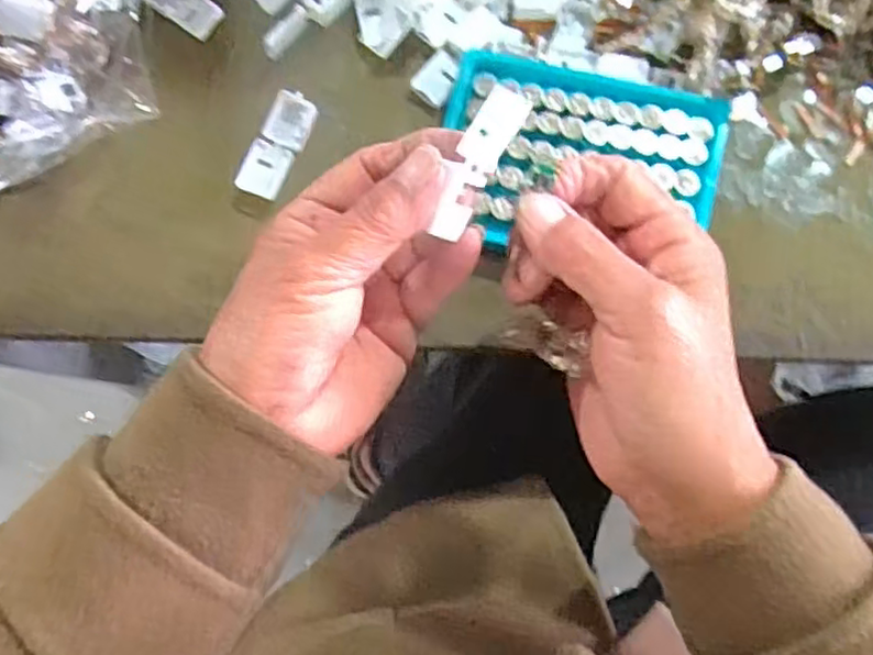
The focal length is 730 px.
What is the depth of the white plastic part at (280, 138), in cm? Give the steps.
Opposite edges: (303, 96), (251, 195)
Physical size ≈ 5.6 cm
Size in the image = √((303 − 251)² + (195 − 96)²) = 112 px
Depth = focal length × physical size / size in the image = 730 × 5.6 / 112 = 36.5 cm
